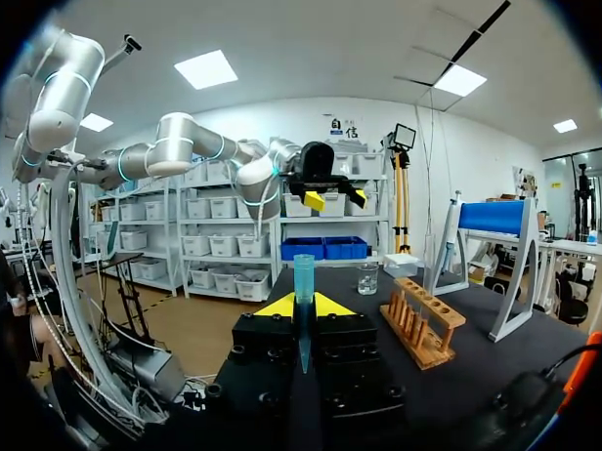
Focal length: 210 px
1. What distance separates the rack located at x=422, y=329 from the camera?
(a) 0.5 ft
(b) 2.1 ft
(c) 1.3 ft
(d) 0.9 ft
d
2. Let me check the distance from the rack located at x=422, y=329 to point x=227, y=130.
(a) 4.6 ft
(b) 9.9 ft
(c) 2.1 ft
b
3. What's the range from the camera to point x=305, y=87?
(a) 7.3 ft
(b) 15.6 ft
a
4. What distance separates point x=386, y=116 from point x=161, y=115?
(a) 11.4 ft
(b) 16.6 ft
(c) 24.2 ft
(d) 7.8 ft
a
